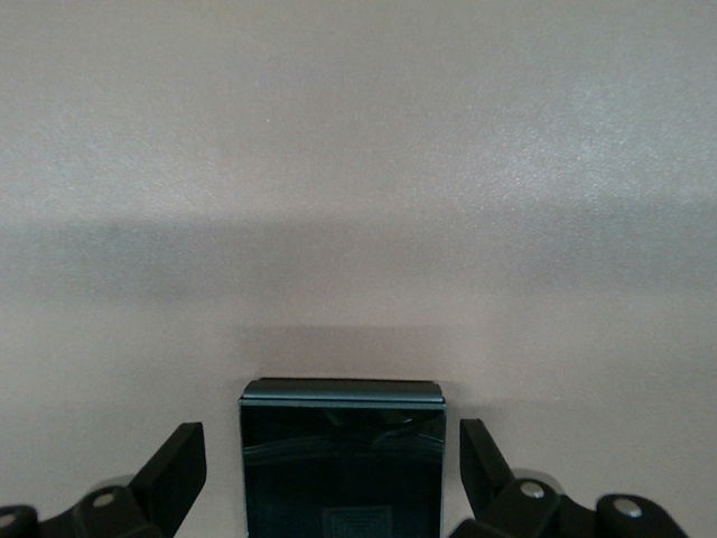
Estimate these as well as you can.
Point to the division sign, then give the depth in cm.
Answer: I can't spot any division sign.
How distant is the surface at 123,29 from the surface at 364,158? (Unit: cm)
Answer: They're about 9.4 centimetres apart.
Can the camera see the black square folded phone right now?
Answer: yep
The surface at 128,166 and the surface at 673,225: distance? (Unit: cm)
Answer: Straight line: 19.3 centimetres.
